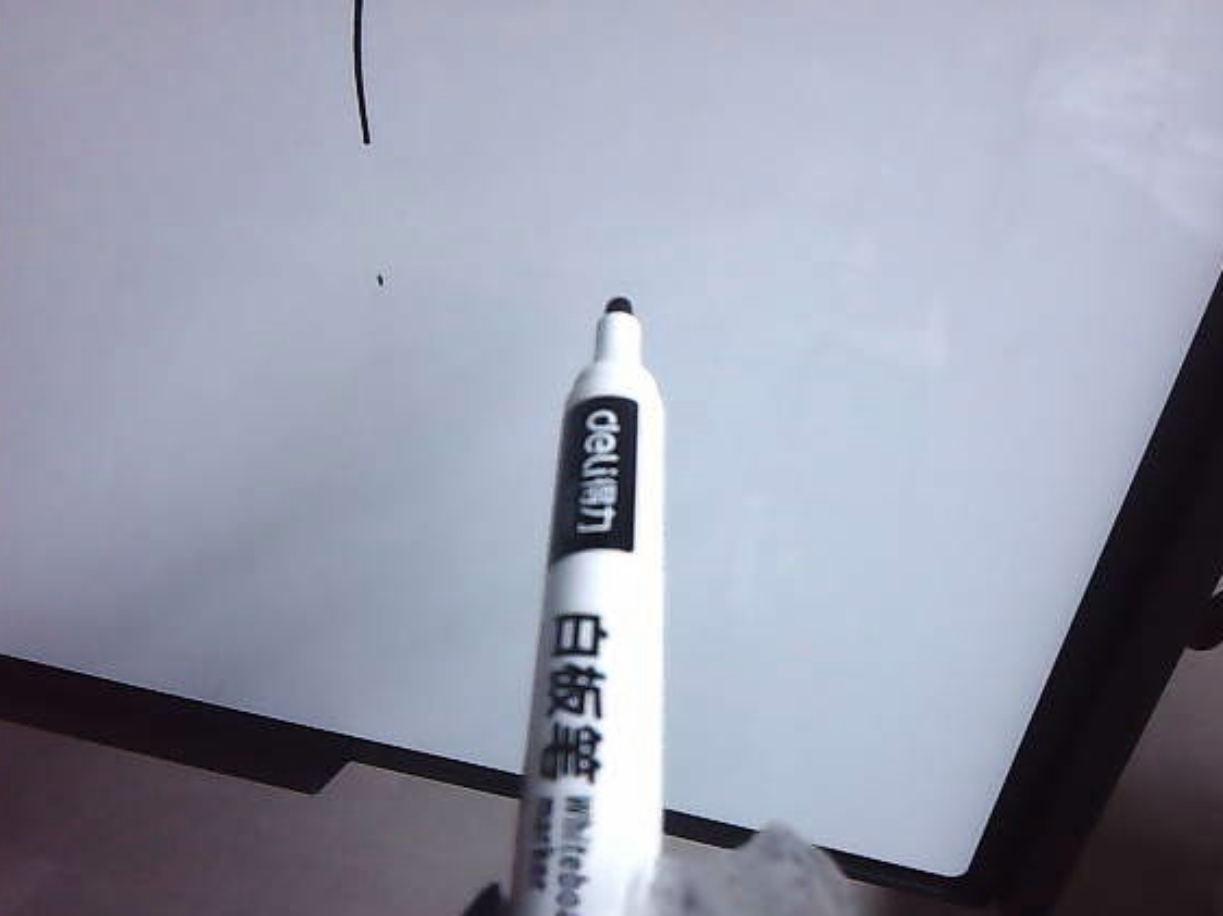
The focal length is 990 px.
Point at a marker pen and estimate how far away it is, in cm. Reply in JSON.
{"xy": [593, 784], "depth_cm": 9.3}
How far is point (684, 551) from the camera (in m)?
0.409
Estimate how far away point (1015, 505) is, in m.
0.373
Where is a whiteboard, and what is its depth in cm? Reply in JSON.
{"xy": [917, 240], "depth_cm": 33.2}
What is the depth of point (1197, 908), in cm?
136.8
